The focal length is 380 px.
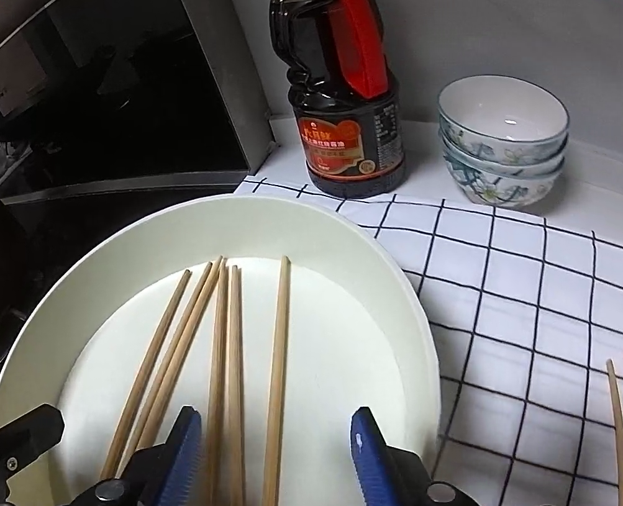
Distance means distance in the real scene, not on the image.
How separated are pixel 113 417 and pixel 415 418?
20.3 centimetres

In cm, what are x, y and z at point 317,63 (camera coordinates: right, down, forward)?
(0.8, -16.0, 29.2)

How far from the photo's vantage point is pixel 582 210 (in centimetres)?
31.8

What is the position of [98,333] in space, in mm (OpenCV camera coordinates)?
(-180, 62, 282)

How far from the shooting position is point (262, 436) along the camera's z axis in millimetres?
202

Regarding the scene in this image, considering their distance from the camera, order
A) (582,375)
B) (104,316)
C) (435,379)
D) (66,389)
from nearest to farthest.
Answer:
(435,379), (582,375), (66,389), (104,316)

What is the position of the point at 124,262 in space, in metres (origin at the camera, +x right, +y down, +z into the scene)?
(-0.151, 0.003, 0.286)

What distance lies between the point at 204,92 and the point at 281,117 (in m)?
0.11

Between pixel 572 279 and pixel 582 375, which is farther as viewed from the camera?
pixel 572 279

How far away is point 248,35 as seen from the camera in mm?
384

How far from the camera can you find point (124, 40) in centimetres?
32.9

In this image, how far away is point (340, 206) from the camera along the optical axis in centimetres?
36.3

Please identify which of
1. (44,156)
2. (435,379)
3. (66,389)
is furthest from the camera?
(44,156)

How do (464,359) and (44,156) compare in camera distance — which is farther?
(44,156)

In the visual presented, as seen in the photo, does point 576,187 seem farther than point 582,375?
Yes

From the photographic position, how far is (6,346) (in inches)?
10.68

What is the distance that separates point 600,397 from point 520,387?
66 mm

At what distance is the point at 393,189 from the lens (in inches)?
14.59

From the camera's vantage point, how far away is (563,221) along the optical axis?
0.31 metres

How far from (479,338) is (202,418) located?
0.19m

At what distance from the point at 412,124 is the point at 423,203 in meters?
0.11

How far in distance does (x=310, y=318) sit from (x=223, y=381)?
0.07m

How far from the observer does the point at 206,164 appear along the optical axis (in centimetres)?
44.2
